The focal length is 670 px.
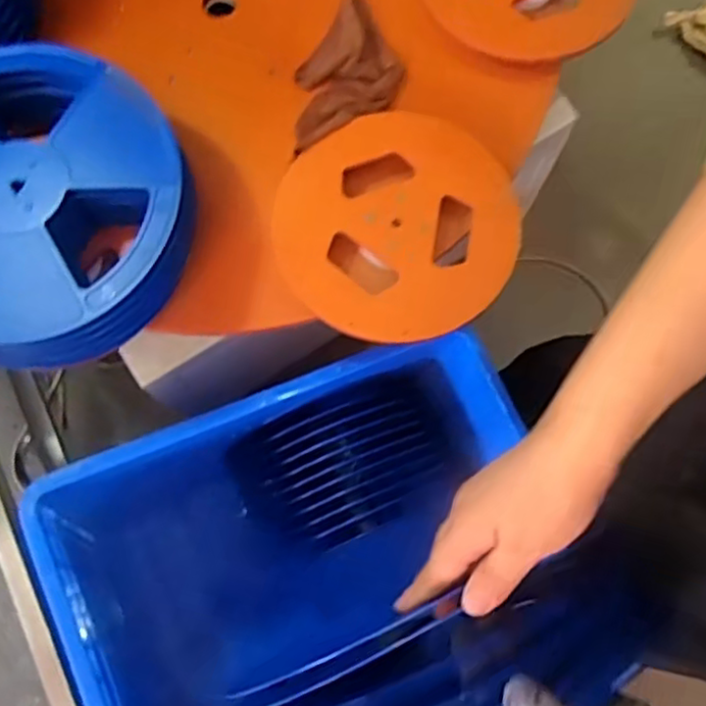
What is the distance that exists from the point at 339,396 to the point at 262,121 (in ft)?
1.222

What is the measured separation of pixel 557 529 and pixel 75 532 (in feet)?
2.685

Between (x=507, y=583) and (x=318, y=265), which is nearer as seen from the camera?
(x=507, y=583)

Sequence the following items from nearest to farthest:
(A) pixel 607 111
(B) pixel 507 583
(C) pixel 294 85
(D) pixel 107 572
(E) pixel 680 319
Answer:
(E) pixel 680 319 < (B) pixel 507 583 < (C) pixel 294 85 < (D) pixel 107 572 < (A) pixel 607 111

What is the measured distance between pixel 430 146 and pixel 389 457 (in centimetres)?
40.2

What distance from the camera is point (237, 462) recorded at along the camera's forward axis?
37.26 inches

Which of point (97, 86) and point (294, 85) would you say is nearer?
point (97, 86)

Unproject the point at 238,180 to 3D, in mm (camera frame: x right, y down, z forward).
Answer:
(-142, -211, 849)

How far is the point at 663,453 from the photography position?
0.423 meters

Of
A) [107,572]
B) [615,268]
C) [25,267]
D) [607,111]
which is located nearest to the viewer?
[25,267]

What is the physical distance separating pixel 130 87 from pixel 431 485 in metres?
0.601

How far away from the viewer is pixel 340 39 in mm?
867

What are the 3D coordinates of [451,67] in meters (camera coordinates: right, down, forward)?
(0.121, -0.349, 0.850)

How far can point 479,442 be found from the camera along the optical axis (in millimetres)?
893

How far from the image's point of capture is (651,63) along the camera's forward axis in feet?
4.819

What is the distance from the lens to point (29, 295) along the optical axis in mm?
668

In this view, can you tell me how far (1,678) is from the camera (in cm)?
72.6

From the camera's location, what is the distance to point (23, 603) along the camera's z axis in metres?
0.732

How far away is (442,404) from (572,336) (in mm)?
238

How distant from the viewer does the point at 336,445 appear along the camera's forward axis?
0.923m

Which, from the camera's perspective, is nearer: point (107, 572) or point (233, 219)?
point (233, 219)

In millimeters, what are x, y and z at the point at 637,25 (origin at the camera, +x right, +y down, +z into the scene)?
(597, -680, 1452)

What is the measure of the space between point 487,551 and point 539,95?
2.280 ft
